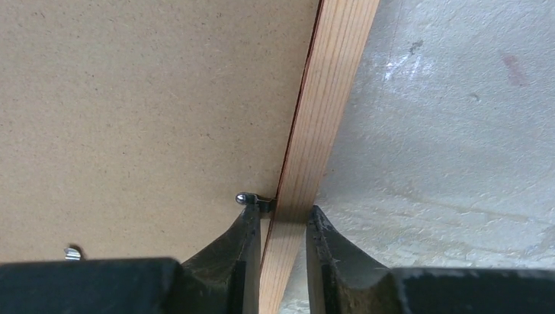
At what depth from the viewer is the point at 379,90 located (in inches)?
4.71

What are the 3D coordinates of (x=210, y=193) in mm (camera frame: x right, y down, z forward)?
(-30, 17, 152)

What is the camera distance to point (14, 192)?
161 millimetres

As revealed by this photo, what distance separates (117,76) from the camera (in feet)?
0.397

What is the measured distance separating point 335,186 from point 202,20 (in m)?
0.087

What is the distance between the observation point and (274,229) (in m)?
0.147

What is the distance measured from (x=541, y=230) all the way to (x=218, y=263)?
0.527 feet

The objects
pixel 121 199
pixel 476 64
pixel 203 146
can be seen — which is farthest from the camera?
pixel 121 199

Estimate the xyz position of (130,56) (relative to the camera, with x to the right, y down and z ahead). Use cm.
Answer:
(-5.1, -3.5, 11.6)

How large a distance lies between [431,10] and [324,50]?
3.6cm

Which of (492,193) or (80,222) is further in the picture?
(80,222)

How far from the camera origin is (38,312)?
3.1 cm

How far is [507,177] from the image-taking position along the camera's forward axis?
0.137 meters

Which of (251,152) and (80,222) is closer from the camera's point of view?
(251,152)

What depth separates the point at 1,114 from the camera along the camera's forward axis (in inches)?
5.33

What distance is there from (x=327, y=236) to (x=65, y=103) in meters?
0.110

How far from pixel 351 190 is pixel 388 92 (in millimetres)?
50

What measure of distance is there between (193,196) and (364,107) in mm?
85

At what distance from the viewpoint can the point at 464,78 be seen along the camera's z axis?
0.374 feet

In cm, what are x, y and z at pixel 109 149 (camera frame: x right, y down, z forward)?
(-7.0, -0.3, 14.0)

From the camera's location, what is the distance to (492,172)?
0.448 feet

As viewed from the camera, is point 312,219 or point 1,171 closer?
point 312,219

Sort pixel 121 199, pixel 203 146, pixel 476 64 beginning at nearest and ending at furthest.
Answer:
1. pixel 476 64
2. pixel 203 146
3. pixel 121 199
